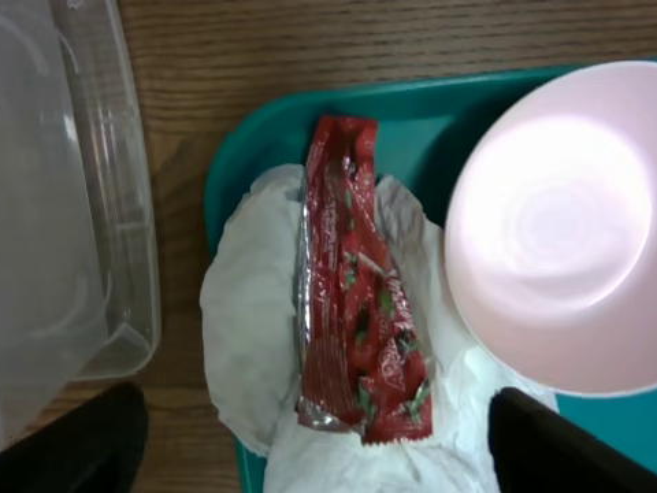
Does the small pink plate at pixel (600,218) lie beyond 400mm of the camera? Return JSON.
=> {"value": false}
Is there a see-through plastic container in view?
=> Yes, there is a clear plastic container on the left.
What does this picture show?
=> A teal tray on a wooden surface holds red packets, crumpled white paper and a pale pink round container, with a clear plastic container to the left and black gripper fingers at the bottom.
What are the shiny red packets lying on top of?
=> The red packets are lying on crumpled white paper.
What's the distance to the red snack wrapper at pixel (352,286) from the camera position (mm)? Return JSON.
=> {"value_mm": 190}
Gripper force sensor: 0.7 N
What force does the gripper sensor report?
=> 0.7 N
